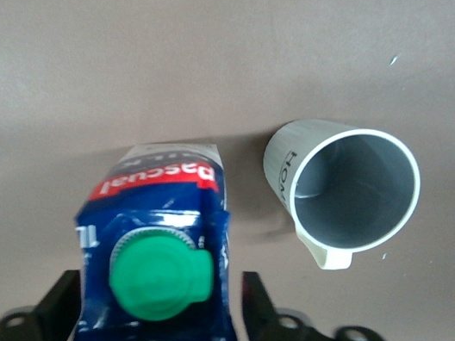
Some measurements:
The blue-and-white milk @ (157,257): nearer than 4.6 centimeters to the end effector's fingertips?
no
